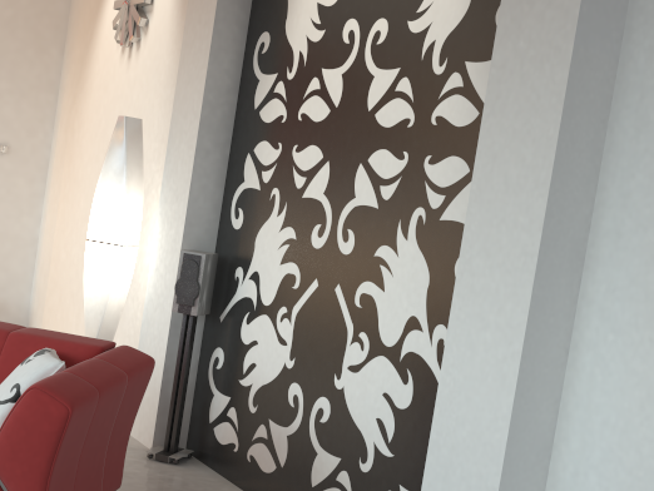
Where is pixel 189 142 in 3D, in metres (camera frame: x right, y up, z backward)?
(-0.74, 0.56, -6.00)

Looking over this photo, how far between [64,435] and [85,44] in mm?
5082

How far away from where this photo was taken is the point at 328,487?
15.7ft

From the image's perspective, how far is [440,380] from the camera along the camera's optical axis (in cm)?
388

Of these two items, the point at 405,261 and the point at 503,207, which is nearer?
the point at 503,207

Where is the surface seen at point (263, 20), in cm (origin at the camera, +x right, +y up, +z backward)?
(-33, 117, -584)

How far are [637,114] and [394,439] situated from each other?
165cm

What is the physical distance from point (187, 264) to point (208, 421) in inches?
33.6

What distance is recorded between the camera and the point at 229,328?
5782 mm

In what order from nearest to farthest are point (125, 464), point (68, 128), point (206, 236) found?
point (125, 464)
point (206, 236)
point (68, 128)

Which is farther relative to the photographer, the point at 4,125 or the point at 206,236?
the point at 4,125

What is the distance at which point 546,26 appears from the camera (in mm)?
3620

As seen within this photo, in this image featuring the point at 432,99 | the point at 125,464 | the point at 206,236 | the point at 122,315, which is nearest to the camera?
the point at 432,99

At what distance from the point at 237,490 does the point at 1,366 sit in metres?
1.44

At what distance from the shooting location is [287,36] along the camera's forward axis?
5591 millimetres

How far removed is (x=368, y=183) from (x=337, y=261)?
39 centimetres

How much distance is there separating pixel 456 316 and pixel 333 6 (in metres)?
1.98

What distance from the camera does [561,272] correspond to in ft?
11.8

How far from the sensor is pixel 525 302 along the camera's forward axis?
3.55 metres

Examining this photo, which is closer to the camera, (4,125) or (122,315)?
(122,315)

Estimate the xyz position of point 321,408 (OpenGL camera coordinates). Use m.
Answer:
(-0.03, -0.73, -4.92)

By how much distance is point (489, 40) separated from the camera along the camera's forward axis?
4.19 meters

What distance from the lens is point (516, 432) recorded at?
356 cm
